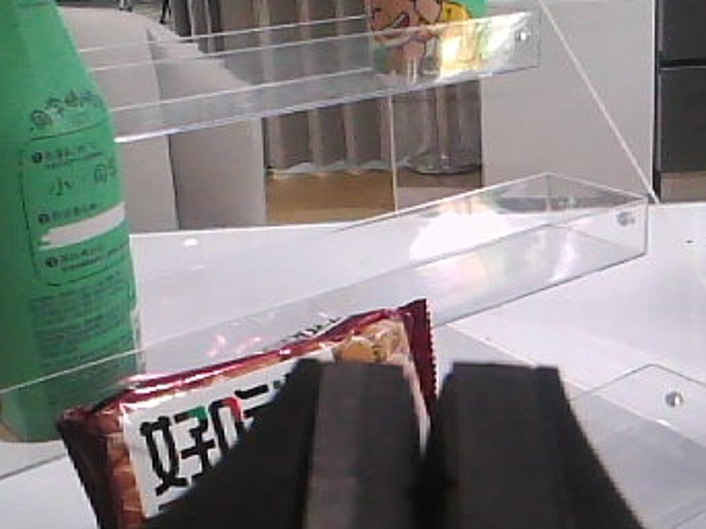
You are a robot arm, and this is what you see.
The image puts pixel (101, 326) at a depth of 37.5cm.
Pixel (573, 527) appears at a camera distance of 8.2cm.
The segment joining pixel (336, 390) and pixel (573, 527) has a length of 3.4cm.
